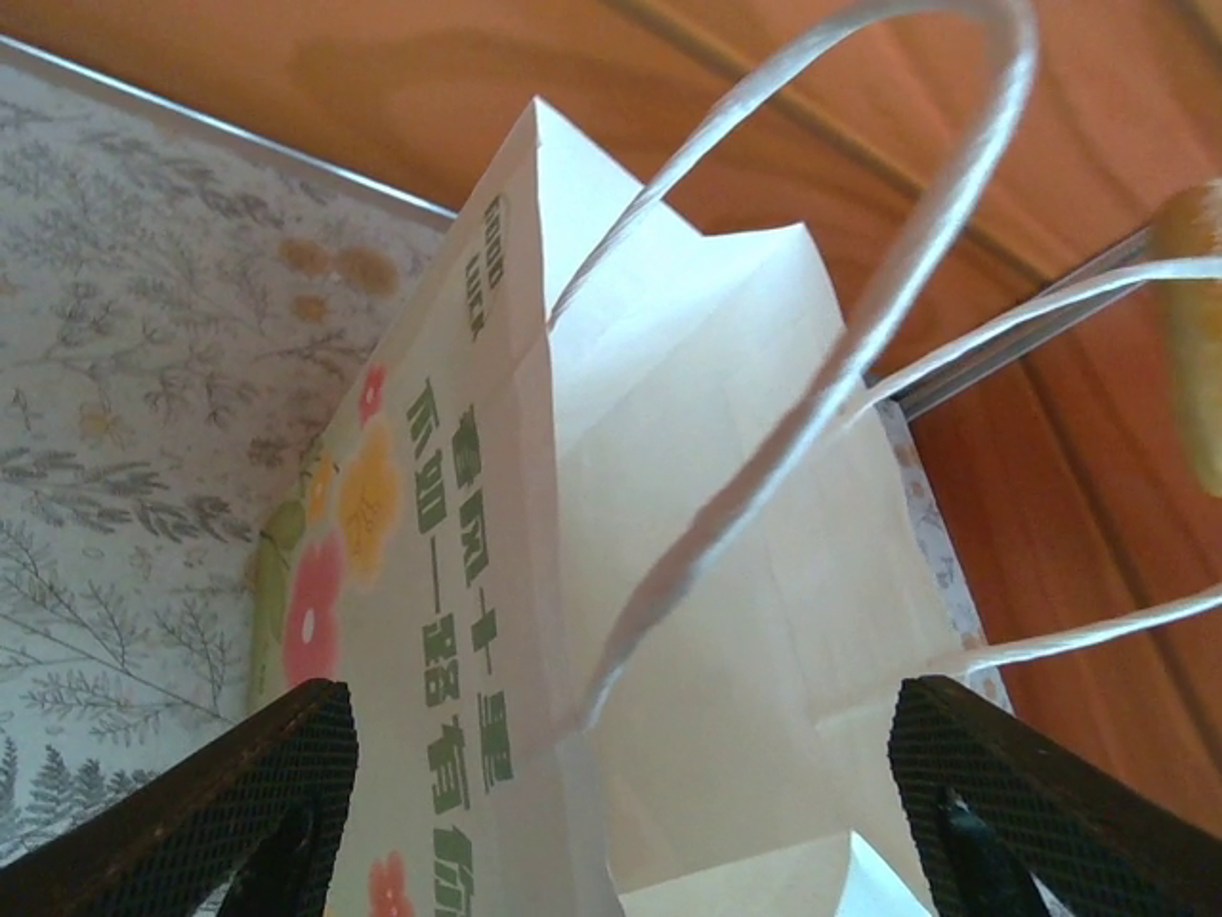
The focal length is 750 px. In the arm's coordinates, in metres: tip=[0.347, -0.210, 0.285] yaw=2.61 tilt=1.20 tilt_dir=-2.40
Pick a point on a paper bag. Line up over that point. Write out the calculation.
Paper bag: pixel (516, 505)
Spot straight below the gripper: (185, 900)
Error right in the picture ~ -0.001 m
Error up in the picture ~ 0.049 m
Picture right, in the arm's axes = (cos(yaw), sin(yaw)) = (cos(2.61), sin(2.61)) = (-0.862, 0.507)
Picture up, in the arm's axes = (-sin(yaw), cos(yaw)) = (-0.507, -0.862)
Move = error right * picture right + error up * picture up = -0.001 * (-0.862, 0.507) + 0.049 * (-0.507, -0.862) = (-0.024, -0.043) m
Goal = tip + move = (0.347, -0.210) + (-0.024, -0.043) = (0.323, -0.253) m
Distance to move = sqrt((-0.024)**2 + (-0.043)**2) = 0.049 m
Lined up already (within 0.02 m)? 0.049 >= 0.02, so no
